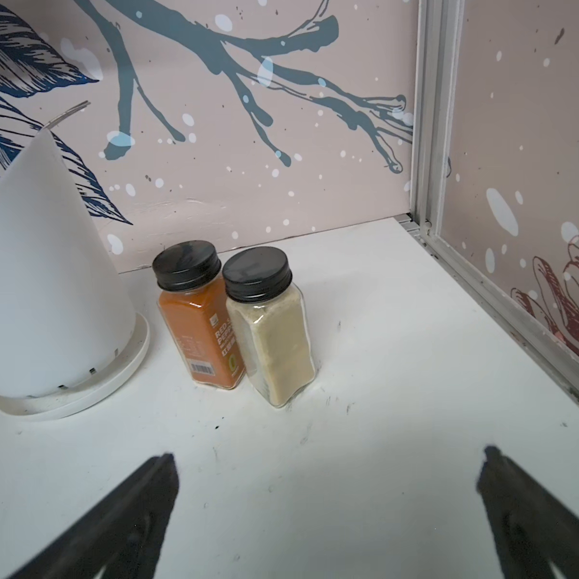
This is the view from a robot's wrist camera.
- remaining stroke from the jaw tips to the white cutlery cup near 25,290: 0.131 metres
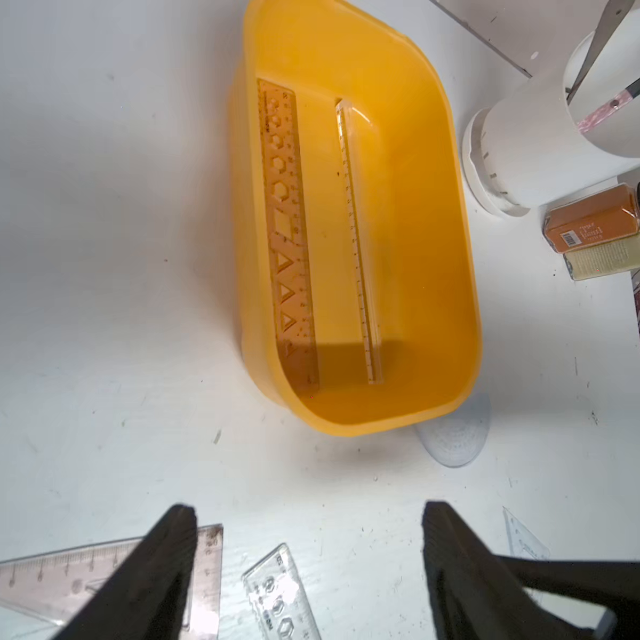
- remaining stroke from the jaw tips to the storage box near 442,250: 0.203 metres
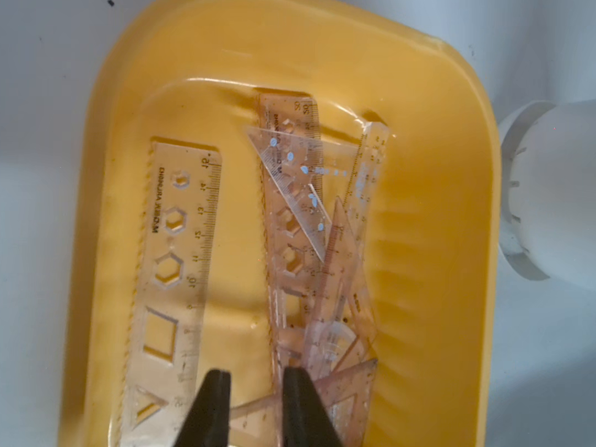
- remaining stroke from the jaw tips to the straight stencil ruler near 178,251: 0.070 metres
